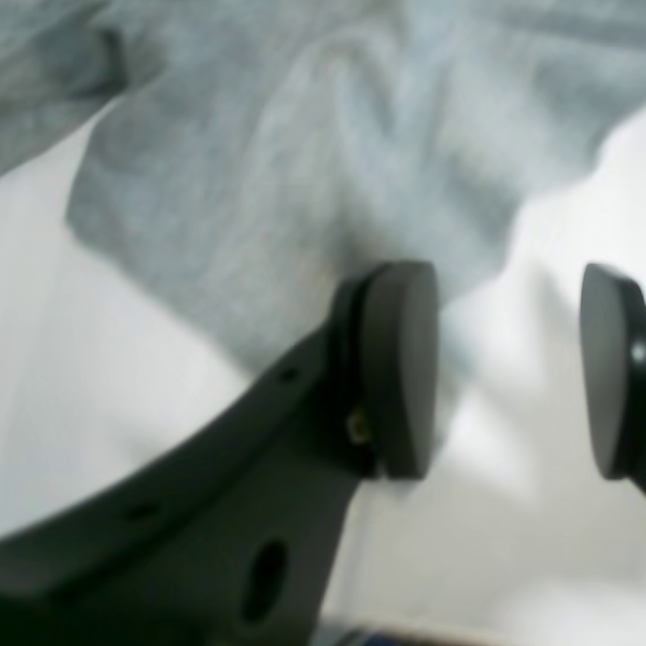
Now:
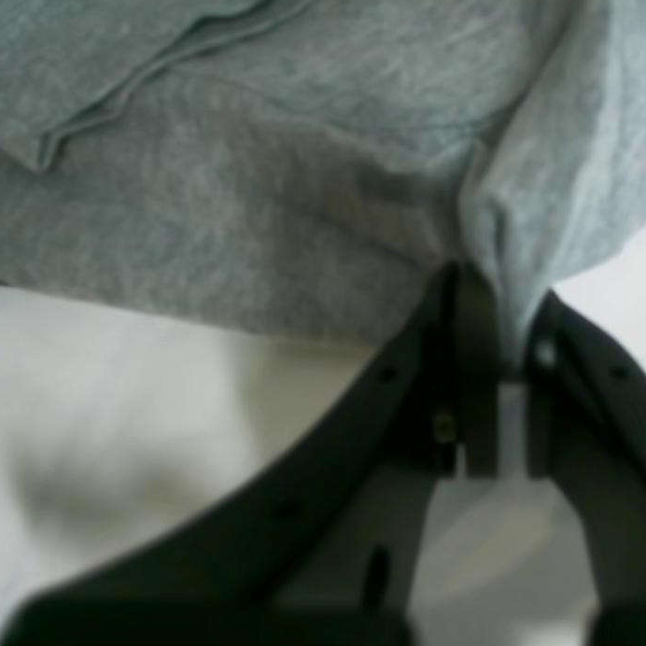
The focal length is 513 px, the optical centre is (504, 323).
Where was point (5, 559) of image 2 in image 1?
[417, 65]
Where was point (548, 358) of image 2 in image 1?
on the gripper
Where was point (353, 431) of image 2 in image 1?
on the gripper
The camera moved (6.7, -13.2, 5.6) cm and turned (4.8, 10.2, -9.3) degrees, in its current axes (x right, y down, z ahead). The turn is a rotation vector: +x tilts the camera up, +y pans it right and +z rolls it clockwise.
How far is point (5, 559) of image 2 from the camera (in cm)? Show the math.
Same point in image 1: (417, 65)
Lens distortion: too large to triangulate
Depth ≈ 11.4 cm
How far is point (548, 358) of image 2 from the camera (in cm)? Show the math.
Same point in image 1: it moves with the camera, so can't triangulate
Depth ≈ 9.2 cm
